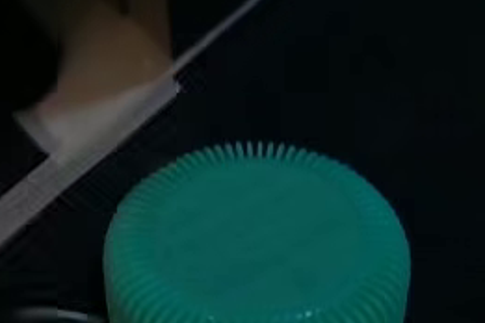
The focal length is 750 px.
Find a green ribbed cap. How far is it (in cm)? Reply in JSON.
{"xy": [257, 264], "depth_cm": 7.1}
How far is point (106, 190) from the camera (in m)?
0.574
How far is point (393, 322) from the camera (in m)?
0.071
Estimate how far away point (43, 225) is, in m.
0.575
